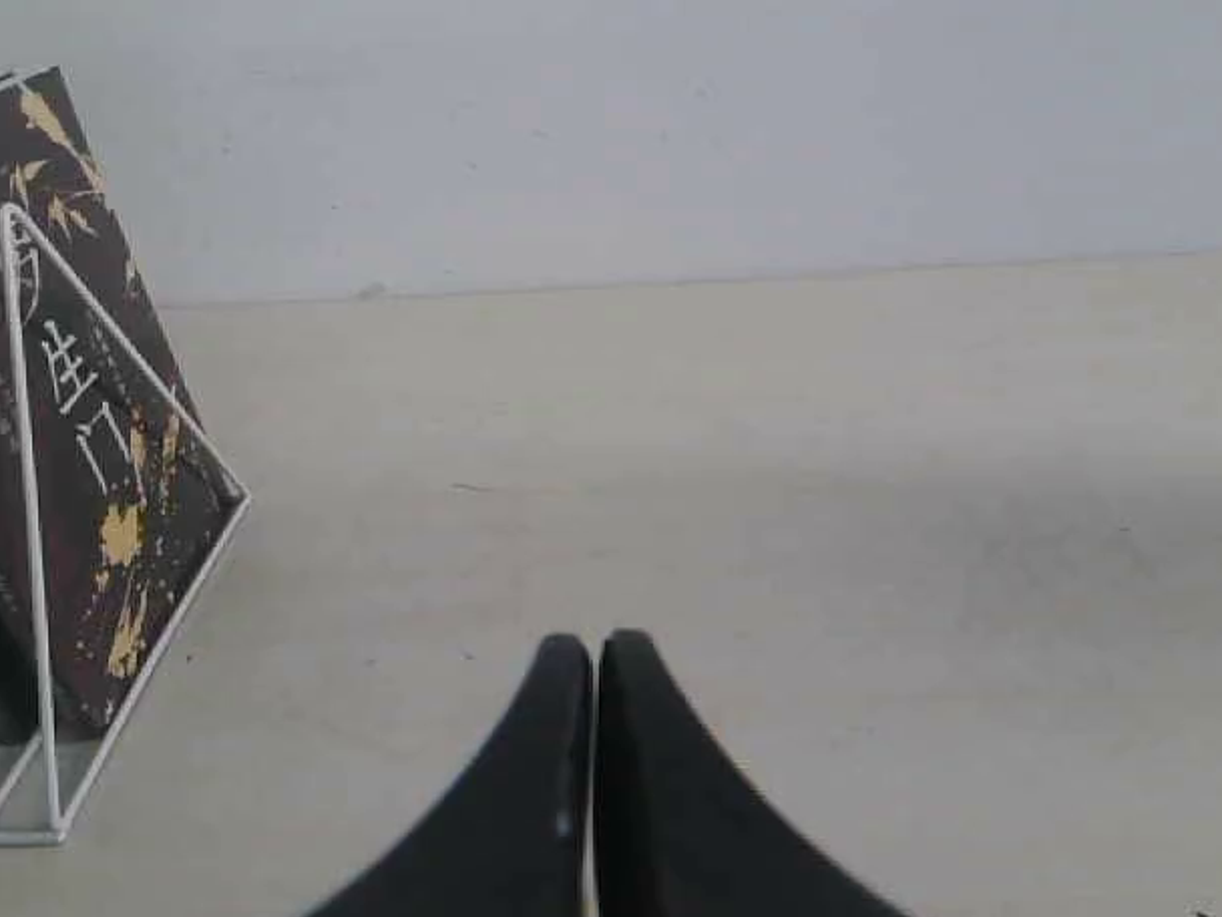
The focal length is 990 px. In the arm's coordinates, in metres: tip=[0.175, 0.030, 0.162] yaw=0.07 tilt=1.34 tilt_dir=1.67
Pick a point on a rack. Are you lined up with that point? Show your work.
Rack: at (41, 584)
Going straight down, the gripper lands: below the picture
Gap right in the picture: about -0.198 m
Gap up in the picture: about 0.168 m
Picture right, in the arm's axes = (cos(yaw), sin(yaw)) = (cos(0.07), sin(0.07)) = (0.998, 0.070)
Picture up, in the arm's axes = (-sin(yaw), cos(yaw)) = (-0.070, 0.998)
Move = gap right * picture right + gap up * picture up = -0.198 * (0.998, 0.070) + 0.168 * (-0.070, 0.998) = (-0.209, 0.154) m
New position = tip + move = (0.175, 0.030) + (-0.209, 0.154) = (-0.034, 0.184) m
Distance to move = sqrt((-0.209)^2 + 0.154^2) = 0.260 m
Lined up (within 0.02 m)? 0.260 >= 0.02, so no
